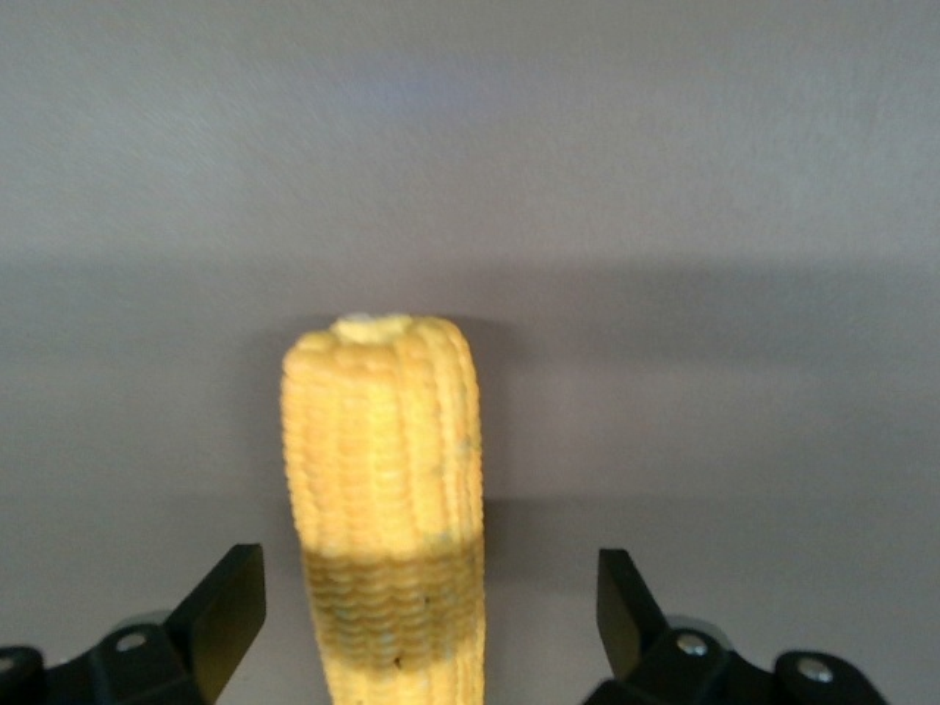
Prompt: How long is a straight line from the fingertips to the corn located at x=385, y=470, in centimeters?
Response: 5.0 cm.

